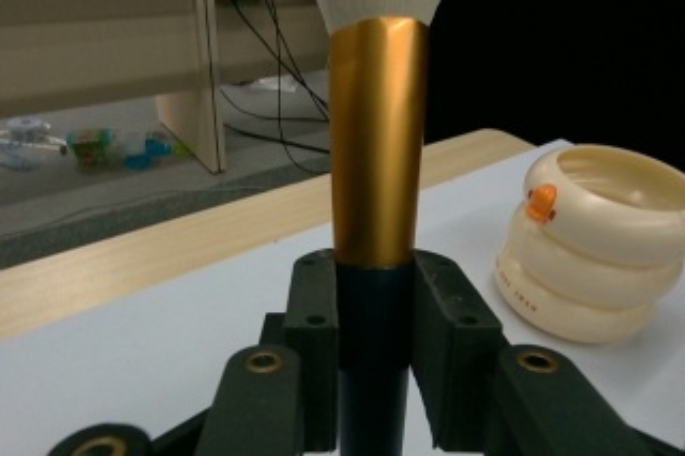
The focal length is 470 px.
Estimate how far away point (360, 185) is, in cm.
8.3
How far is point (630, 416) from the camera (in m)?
0.262
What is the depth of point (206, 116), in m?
1.663
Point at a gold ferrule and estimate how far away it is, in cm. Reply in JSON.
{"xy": [379, 48], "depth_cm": 7.6}
